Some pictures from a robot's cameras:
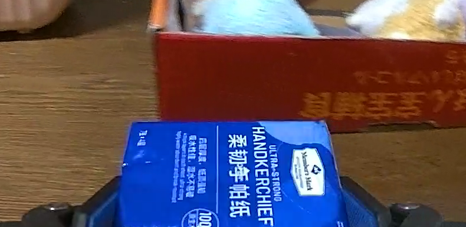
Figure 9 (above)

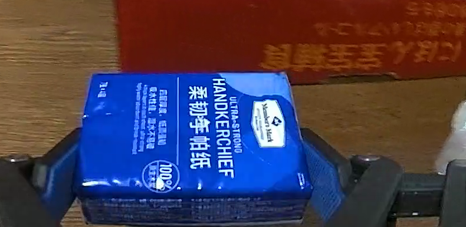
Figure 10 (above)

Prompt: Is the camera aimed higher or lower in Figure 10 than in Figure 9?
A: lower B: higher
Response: A: lower

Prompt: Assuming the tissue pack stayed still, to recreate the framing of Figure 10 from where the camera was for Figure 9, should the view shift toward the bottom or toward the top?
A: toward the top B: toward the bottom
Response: B: toward the bottom

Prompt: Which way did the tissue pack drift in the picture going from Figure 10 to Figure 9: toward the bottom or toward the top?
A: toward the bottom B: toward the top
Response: A: toward the bottom

